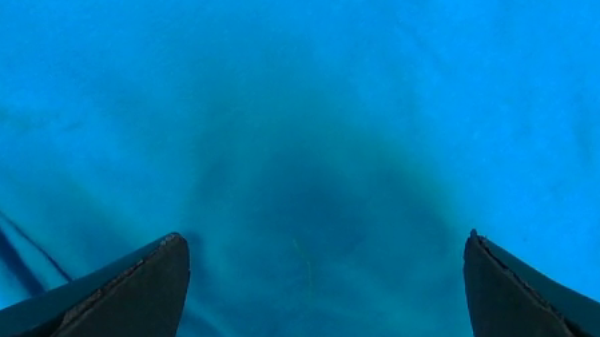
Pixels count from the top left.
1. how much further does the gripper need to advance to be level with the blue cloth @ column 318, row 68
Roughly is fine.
0.05 metres
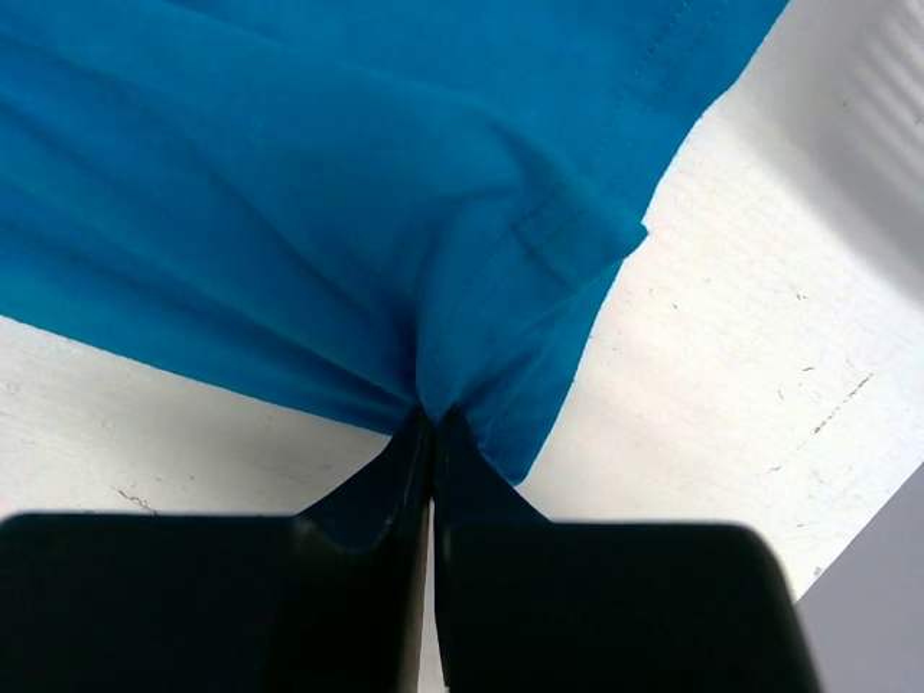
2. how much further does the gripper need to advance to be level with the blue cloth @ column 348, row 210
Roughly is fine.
0.02 metres
